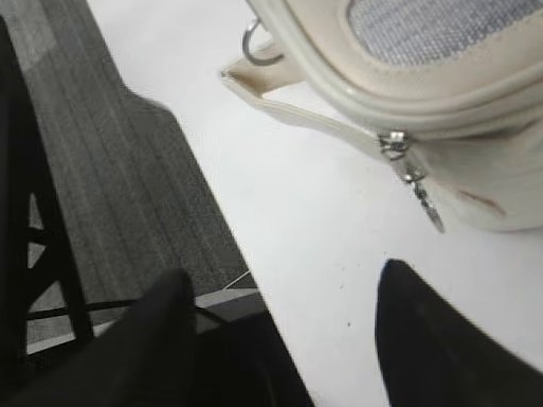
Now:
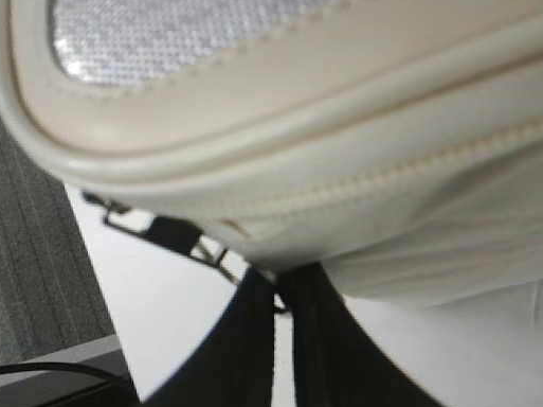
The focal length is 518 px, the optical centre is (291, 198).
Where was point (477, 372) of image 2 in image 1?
[525, 249]
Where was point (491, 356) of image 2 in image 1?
[535, 237]
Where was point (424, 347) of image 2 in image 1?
[484, 235]
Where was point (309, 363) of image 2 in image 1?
on the gripper
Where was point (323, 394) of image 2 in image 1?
on the gripper
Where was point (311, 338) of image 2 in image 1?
on the gripper
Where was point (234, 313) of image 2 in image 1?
on the gripper
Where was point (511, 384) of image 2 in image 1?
out of view
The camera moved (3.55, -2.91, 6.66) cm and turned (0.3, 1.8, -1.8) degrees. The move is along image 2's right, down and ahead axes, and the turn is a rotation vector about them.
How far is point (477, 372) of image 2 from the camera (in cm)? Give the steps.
Same point in image 1: (525, 249)
Lens distortion: small
With the camera's turn undone = (525, 249) rotated by (-0.3, -1.8, 1.8) degrees = (504, 258)
Disparity in y = 258 - 372 = -114 px
Pixels from centre = 258 - 198 = 60 px
Depth = (focal length * move down - pixels from centre * move ahead) / disparity = (518 * (-2.91) - 60 * 6.66) / (-114) = (-1507.38 - 399.6) / (-114) = -1906.98 / (-114) = 16.7 cm
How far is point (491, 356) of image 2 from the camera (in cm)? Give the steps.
Same point in image 1: (535, 237)
Lens distortion: small
With the camera's turn undone = (535, 237) rotated by (-0.3, -1.8, 1.8) degrees = (514, 246)
Disparity in y = 246 - 356 = -110 px
Pixels from centre = 246 - 198 = 48 px
Depth = (focal length * move down - pixels from centre * move ahead) / disparity = (518 * (-2.91) - 48 * 6.66) / (-110) = (-1507.38 - 319.68) / (-110) = -1827.06 / (-110) = 16.6 cm
